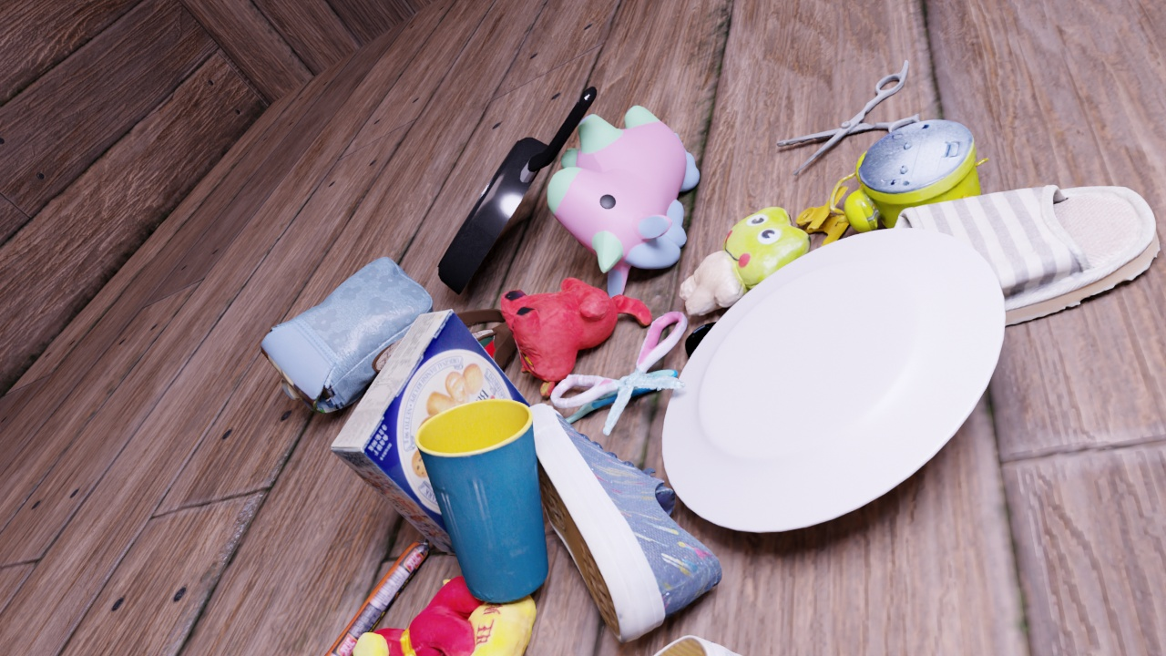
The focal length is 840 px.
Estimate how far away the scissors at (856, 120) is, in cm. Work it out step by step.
Edges: (776, 145), (909, 61)
Actual size parallel to the image plane ≈ 14.9 cm
Apparent size = sqrt((909 - 776)^2 + (145 - 61)^2) = 157 px
Depth = focal length * actual size / apparent size = 840 * 14.9 / 157 = 79.7 cm
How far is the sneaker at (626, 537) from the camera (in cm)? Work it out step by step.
Edges: (538, 404), (675, 611)
Actual size parallel to the image plane ≈ 17.3 cm
Apparent size = sqrt((675 - 538)^2 + (611 - 404)^2) = 248 px
Depth = focal length * actual size / apparent size = 840 * 17.3 / 248 = 58.6 cm
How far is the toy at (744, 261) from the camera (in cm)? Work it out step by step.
Edges: (686, 312), (803, 230)
Actual size parallel to the image plane ≈ 12.1 cm
Apparent size = sqrt((803 - 686)^2 + (312 - 230)^2) = 143 px
Depth = focal length * actual size / apparent size = 840 * 12.1 / 143 = 71.1 cm
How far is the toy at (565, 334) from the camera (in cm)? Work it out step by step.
Edges: (523, 371), (628, 296)
Actual size parallel to the image plane ≈ 11.8 cm
Apparent size = sqrt((628 - 523)^2 + (371 - 296)^2) = 129 px
Depth = focal length * actual size / apparent size = 840 * 11.8 / 129 = 76.8 cm
